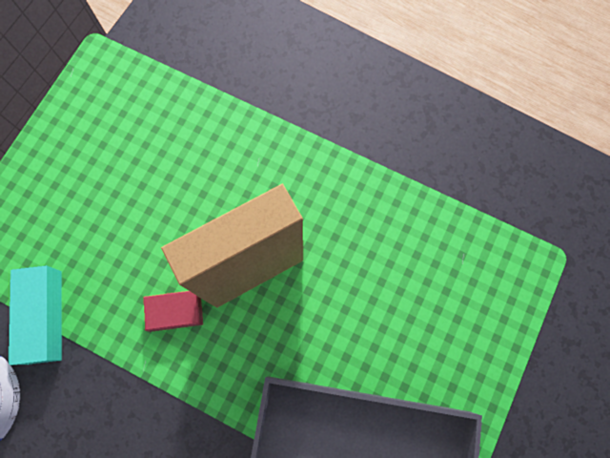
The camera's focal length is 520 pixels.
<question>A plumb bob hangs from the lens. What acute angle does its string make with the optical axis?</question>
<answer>14 degrees.</answer>
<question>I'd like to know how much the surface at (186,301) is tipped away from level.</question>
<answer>0 degrees.</answer>
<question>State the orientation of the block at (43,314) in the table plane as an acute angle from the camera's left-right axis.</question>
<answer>83 degrees.</answer>
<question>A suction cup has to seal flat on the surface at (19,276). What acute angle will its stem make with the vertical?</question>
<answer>0 degrees.</answer>
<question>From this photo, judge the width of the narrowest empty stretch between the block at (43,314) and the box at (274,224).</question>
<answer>122 mm.</answer>
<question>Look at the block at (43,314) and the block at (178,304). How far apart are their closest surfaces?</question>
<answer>74 mm.</answer>
